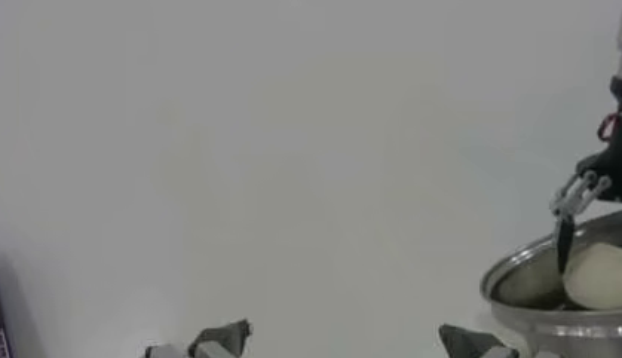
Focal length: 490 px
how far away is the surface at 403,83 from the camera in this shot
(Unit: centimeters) 74.4 centimetres
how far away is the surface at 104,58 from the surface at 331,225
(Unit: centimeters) 45.8 centimetres
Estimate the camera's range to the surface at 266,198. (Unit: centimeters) 77.5 centimetres
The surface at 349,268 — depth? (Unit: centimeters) 75.0 centimetres
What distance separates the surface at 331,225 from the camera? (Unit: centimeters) 75.7 centimetres
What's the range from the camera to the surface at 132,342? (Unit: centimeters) 80.4 centimetres
